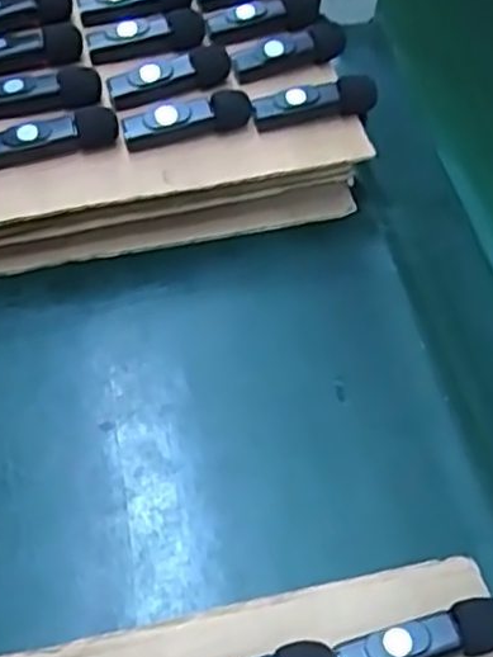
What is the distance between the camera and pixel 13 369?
0.381m

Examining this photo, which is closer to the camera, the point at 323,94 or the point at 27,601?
the point at 27,601

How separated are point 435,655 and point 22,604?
0.157 metres

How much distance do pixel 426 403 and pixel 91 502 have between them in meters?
0.154

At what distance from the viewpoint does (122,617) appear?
31.6 cm

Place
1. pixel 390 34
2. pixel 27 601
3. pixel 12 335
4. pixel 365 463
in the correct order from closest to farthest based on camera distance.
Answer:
pixel 27 601
pixel 365 463
pixel 12 335
pixel 390 34

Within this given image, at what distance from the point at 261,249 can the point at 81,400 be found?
125mm

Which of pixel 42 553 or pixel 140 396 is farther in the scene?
pixel 140 396

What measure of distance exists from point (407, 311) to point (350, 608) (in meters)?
0.150

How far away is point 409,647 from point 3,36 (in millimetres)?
357

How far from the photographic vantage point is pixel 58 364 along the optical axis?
38.4 cm

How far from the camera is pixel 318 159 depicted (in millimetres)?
403

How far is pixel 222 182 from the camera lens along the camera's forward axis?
1.307 ft

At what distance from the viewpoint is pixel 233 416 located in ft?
1.209

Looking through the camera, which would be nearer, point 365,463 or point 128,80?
point 365,463

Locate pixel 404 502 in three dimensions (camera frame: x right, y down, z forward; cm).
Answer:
(6.6, 7.3, 34.1)

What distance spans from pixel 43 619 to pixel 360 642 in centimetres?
12.0

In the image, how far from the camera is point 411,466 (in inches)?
13.88

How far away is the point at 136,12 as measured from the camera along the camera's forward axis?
1.473ft

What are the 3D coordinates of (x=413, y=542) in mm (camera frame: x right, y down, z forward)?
(68, 87, 331)

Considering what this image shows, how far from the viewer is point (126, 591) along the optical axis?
0.322 metres

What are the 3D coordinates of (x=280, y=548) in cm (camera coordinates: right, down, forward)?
(1.4, 8.9, 33.1)

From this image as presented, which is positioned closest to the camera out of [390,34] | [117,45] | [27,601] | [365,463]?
[27,601]
